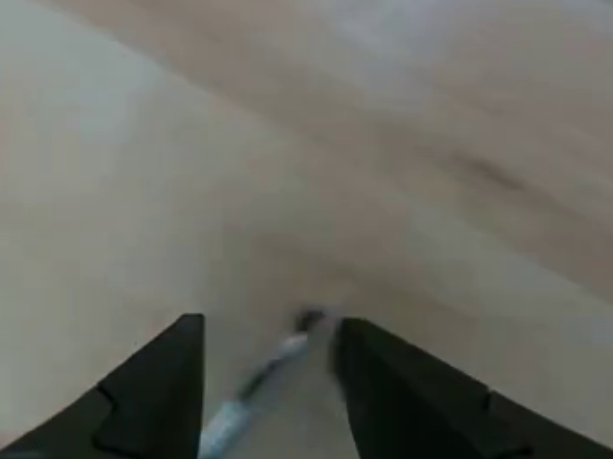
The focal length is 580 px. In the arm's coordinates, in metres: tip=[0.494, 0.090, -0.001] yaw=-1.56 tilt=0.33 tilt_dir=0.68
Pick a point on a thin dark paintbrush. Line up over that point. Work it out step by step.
Thin dark paintbrush: at (249, 397)
Going straight down, the gripper lands at: (282, 326)
Offset right in the image ~ -0.006 m
Offset up in the image ~ -0.016 m
Image right, in the arm's axes = (cos(yaw), sin(yaw)) = (cos(-1.56), sin(-1.56)) = (0.011, -1.000)
Image up, in the arm's axes = (-sin(yaw), cos(yaw)) = (1.000, 0.011)
Move = offset right * image right + offset up * image up = -0.006 * (0.011, -1.000) + (-0.016) * (1.000, 0.011) = (-0.016, 0.006) m
New position = tip + move = (0.494, 0.090) + (-0.016, 0.006) = (0.478, 0.096) m
Length of the move = sqrt((-0.016)**2 + 0.006**2) = 0.017 m
Lined up already (within 0.02 m)? 0.017 < 0.02, so yes
